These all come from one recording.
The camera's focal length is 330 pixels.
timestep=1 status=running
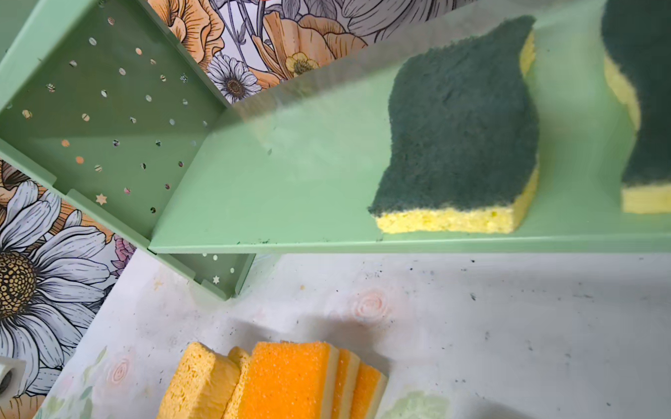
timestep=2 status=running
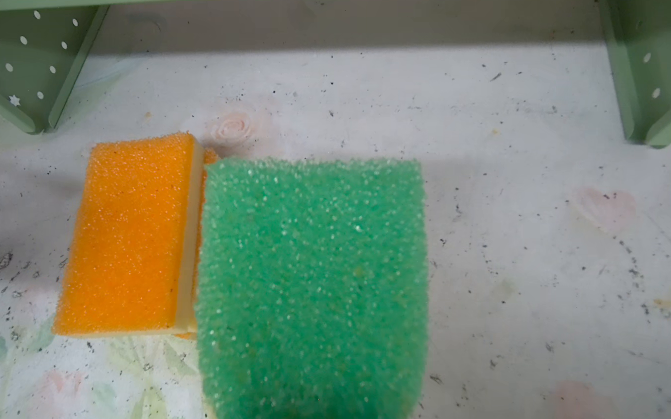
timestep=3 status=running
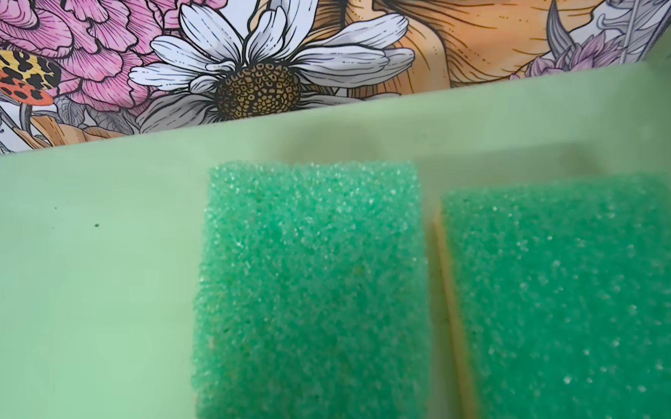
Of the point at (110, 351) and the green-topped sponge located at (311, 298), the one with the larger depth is the point at (110, 351).
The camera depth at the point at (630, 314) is ten centimetres.
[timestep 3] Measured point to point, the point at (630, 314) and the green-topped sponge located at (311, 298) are nine centimetres apart.
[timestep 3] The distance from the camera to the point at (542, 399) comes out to nine centimetres.
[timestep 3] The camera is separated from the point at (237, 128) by seventeen centimetres.
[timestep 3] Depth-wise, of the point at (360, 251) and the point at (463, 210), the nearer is the point at (360, 251).
